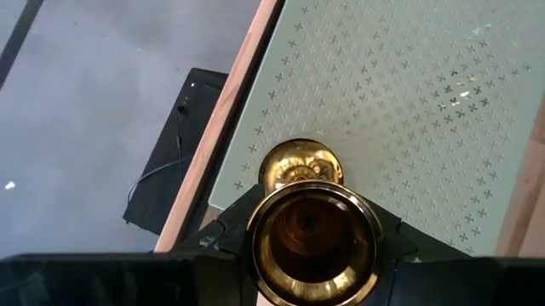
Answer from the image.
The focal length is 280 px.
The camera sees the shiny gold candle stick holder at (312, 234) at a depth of 8.4 centimeters.
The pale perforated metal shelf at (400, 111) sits 22.4 centimeters from the camera.
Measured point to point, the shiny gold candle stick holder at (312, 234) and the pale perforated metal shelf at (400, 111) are 17.7 centimeters apart.
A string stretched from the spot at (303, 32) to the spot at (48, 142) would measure 139.3 centimeters.
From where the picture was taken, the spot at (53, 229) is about 114.6 centimeters away.
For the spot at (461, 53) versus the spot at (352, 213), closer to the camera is the spot at (352, 213).
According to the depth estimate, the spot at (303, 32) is 23.0 centimeters from the camera.
